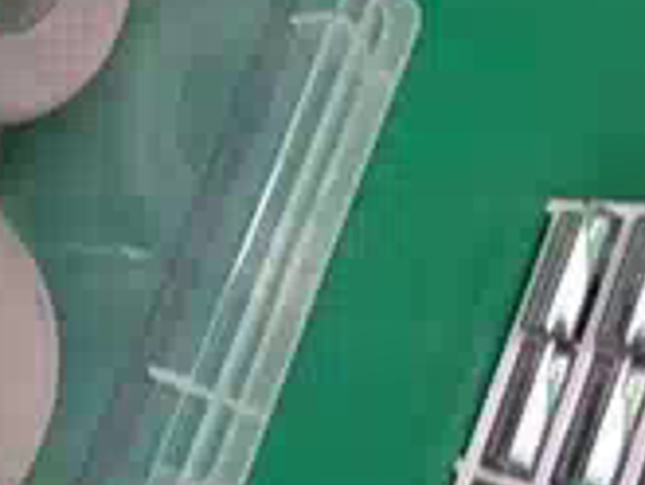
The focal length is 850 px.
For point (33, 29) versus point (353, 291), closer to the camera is point (33, 29).
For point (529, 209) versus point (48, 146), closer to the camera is point (48, 146).
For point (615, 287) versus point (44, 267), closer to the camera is point (44, 267).
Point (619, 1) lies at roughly 22.0 in from the camera.
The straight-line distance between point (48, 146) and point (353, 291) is 7.5 in.
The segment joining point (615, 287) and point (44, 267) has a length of 12.8 in.
